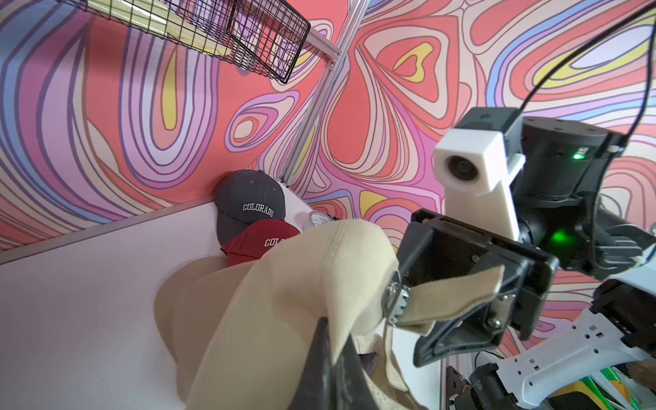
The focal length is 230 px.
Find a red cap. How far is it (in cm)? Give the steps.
Location: (265, 232)
Endpoints: (227, 258), (285, 222)
Size in the image = sqrt((285 - 227)^2 + (258 - 222)^2) = 68 px
Actual size ≈ 14.1 cm
Distance from the camera = focal length * actual size / size in the image = 230 * 14.1 / 68 = 47.7 cm
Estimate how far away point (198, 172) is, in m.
0.579
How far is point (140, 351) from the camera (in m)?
0.327
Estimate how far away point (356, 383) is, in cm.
6.2
